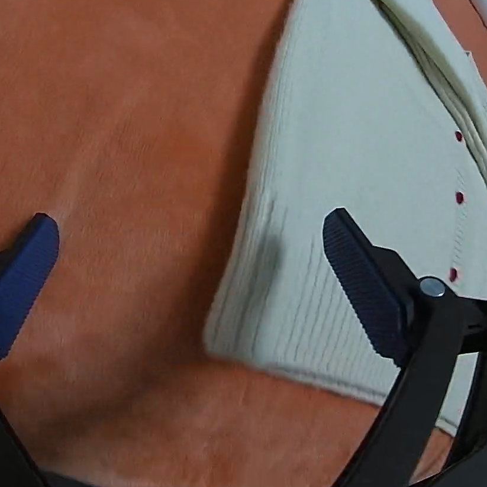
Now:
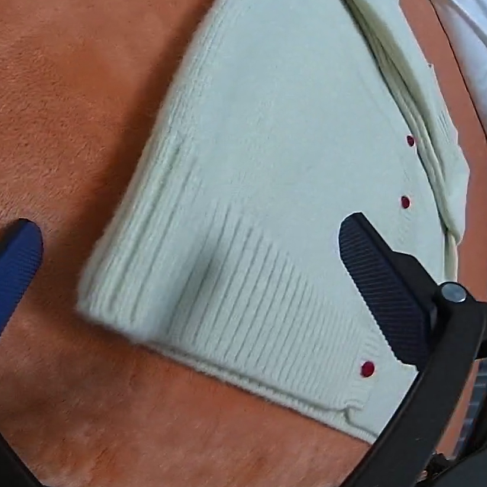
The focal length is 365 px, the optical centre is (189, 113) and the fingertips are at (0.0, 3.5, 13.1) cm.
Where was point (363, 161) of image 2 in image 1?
[417, 167]
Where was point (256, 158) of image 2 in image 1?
[328, 188]
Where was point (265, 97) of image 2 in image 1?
[330, 129]
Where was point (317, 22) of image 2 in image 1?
[362, 43]
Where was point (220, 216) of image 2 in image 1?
[307, 247]
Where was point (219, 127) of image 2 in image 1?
[300, 173]
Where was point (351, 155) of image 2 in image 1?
[405, 164]
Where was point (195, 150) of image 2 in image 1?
[285, 200]
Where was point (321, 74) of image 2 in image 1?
[372, 94]
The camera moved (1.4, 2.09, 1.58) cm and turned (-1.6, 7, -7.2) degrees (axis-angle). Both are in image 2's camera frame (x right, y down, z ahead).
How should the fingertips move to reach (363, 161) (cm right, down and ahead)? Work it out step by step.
Same point in image 1: (417, 167)
Lens distortion: too large to triangulate
Depth by eye ≈ 24.1 cm
Right of the camera ≈ 12.6 cm
Down from the camera ≈ 3.5 cm
From the fingertips = (right, down, depth) − fingertips = (12.6, 3.5, 24.1) − (0.0, 3.5, 13.1) = (12.6, 0.0, 11.0) cm
If I closed now, would that point be between the fingertips? no
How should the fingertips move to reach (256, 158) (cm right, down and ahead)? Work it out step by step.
Same point in image 1: (328, 188)
Lens distortion: too large to triangulate
Depth by eye ≈ 16.6 cm
Right of the camera = (x − centre x) × depth / focal length = (256 − 189) × 16.6 / 365 = 3.0 cm
Down from the camera = (y − centre y) × depth / focal length = (158 − 113) × 16.6 / 365 = 2.0 cm
From the fingertips = (right, down, depth) − fingertips = (3.0, 2.0, 16.6) − (0.0, 3.5, 13.1) = (3.0, -1.5, 3.5) cm
If I closed now, would that point be between the fingertips? no
